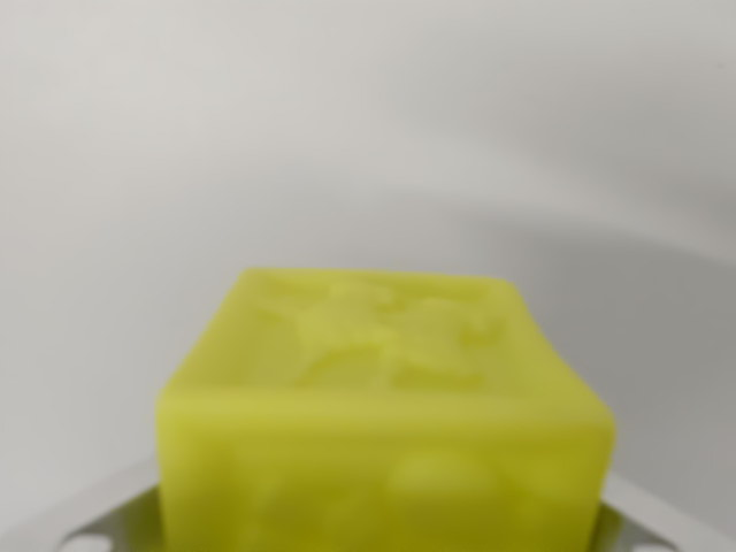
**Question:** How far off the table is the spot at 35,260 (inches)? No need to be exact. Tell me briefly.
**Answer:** It's 0 inches up.

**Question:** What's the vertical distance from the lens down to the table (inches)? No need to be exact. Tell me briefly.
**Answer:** The camera is at 9 inches.

